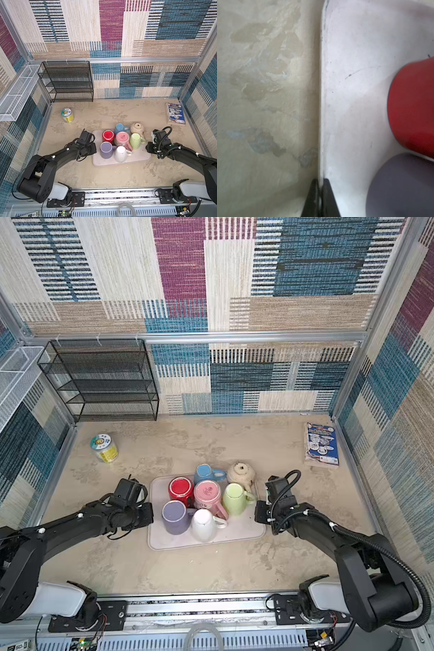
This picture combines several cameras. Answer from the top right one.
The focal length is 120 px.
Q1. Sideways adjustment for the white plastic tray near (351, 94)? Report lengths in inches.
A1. 1.1 inches right

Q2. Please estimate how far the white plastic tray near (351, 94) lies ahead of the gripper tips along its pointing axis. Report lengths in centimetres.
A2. 3.6 centimetres

